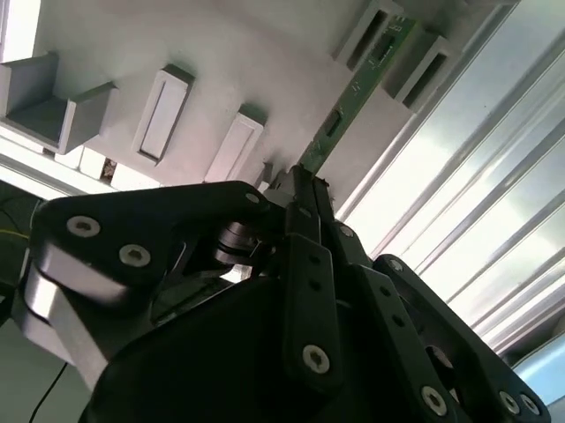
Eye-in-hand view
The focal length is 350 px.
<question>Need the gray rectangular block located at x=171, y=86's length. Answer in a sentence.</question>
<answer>I'd put the gray rectangular block located at x=171, y=86 at 5.8 cm.</answer>
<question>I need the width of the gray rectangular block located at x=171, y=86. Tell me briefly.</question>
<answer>Somewhere near 1.8 cm.</answer>
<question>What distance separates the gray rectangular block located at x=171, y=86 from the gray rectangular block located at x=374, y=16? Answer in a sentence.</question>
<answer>I'd say 11.1 cm.</answer>
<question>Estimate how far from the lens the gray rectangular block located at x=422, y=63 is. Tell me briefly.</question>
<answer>About 16.9 cm from the camera.</answer>
